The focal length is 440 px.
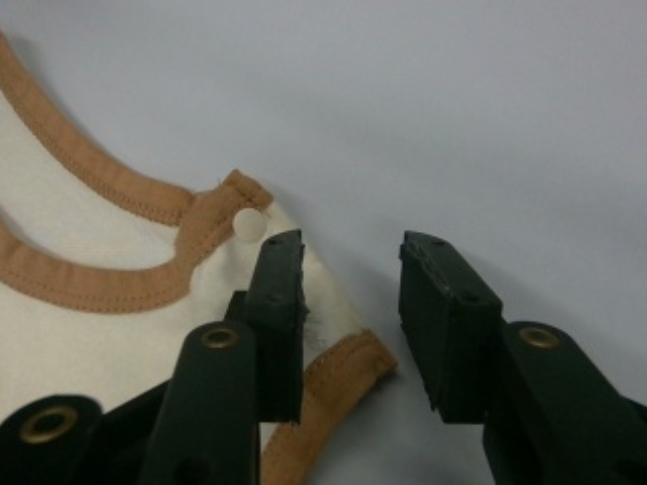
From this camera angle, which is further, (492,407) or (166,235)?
(166,235)

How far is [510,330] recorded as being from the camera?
6.9cm

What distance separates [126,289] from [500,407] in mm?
97

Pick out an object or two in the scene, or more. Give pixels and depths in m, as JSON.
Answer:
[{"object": "white snap", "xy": [247, 223], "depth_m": 0.099}]

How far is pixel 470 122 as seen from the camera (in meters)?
0.13

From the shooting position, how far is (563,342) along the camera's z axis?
0.07 meters

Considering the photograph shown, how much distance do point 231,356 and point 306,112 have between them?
0.318 ft

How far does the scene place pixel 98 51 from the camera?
0.15 metres

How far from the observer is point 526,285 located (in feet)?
0.38

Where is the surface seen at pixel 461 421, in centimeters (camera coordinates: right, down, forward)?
(2.3, 3.0, 7.4)

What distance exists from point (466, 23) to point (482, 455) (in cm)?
13.2

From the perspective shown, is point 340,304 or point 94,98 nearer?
point 340,304

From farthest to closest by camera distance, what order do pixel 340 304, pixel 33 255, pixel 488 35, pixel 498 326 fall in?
1. pixel 488 35
2. pixel 33 255
3. pixel 340 304
4. pixel 498 326

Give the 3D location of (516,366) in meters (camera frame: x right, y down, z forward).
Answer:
(0.027, 0.017, 0.062)

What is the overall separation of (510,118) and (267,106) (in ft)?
0.25

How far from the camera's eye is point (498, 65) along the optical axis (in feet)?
0.46

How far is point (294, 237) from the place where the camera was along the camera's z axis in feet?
0.31

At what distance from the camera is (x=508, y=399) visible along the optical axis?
0.06 metres
